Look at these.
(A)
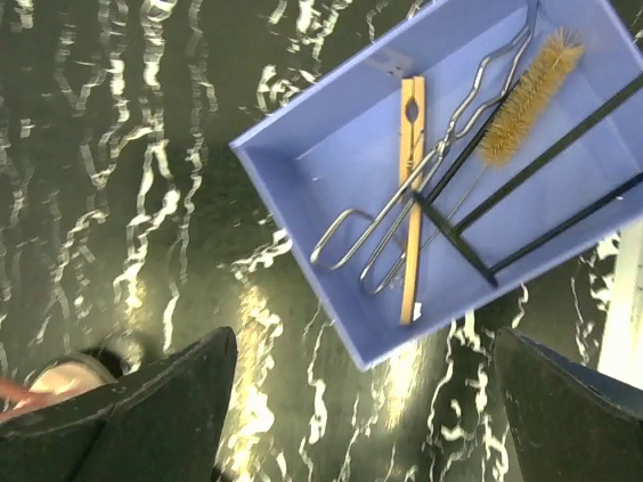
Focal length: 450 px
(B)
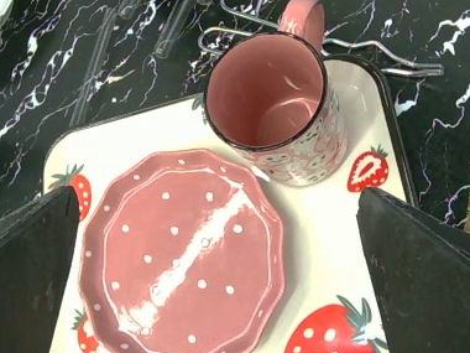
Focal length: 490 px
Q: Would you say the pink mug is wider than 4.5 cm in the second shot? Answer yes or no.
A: yes
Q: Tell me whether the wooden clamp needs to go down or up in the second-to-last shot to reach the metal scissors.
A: up
